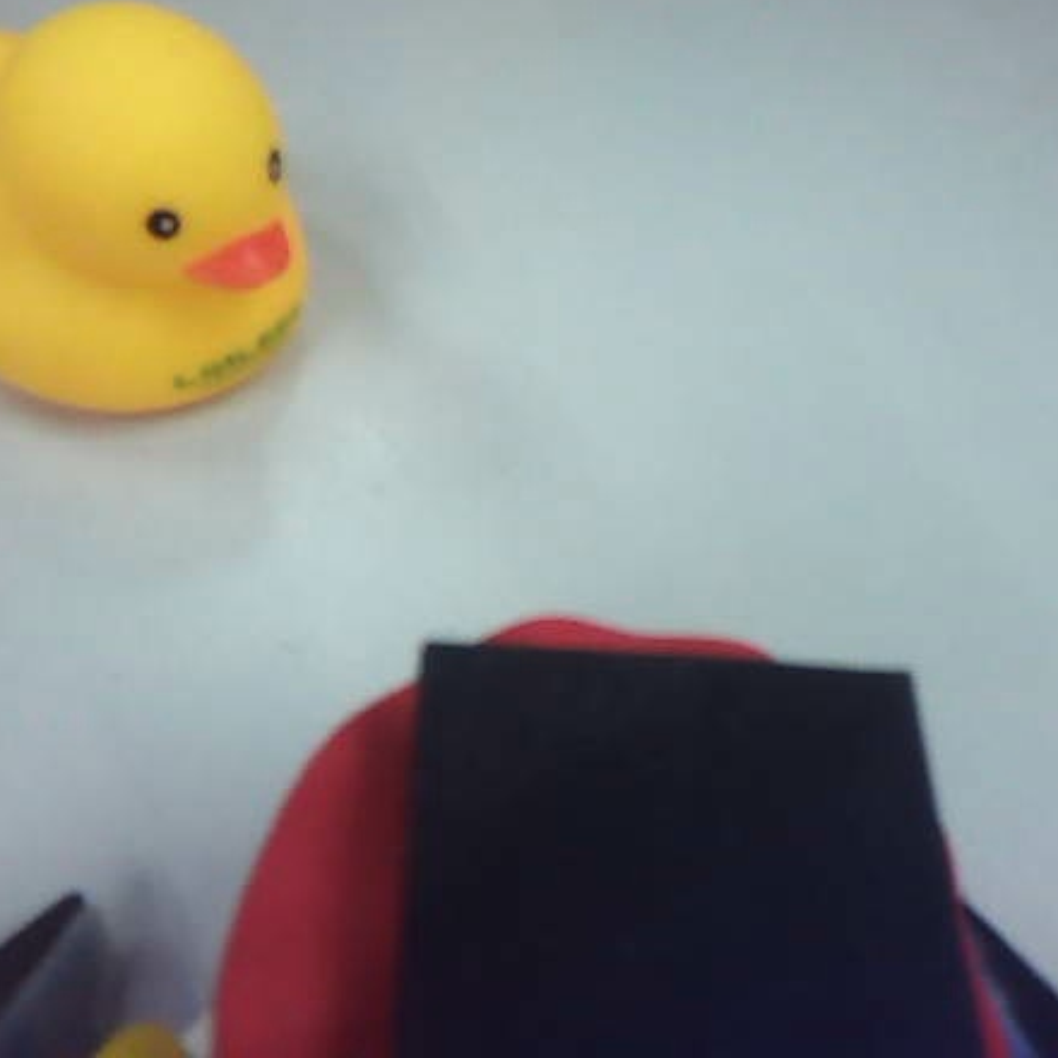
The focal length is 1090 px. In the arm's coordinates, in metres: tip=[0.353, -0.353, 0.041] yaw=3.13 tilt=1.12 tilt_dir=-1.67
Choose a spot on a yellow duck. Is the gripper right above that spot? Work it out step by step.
Yellow duck: at (92, 203)
Going straight down, the gripper lands at: (492, 954)
Offset right in the picture: about -0.047 m
Offset up in the picture: about 0.057 m
Picture right, in the arm's axes = (cos(yaw), sin(yaw)) = (cos(3.13), sin(3.13)) = (-1.000, 0.012)
Picture up, in the arm's axes = (-sin(yaw), cos(yaw)) = (-0.012, -1.000)
Move = offset right * picture right + offset up * picture up = -0.047 * (-1.000, 0.012) + 0.057 * (-0.012, -1.000) = (0.046, -0.058) m
Target = tip + move = (0.353, -0.353) + (0.046, -0.058) = (0.399, -0.411) m
Length of the move = sqrt(0.046^2 + (-0.058)^2) = 0.074 m
Lined up (within 0.02 m)? 0.074 >= 0.02, so no
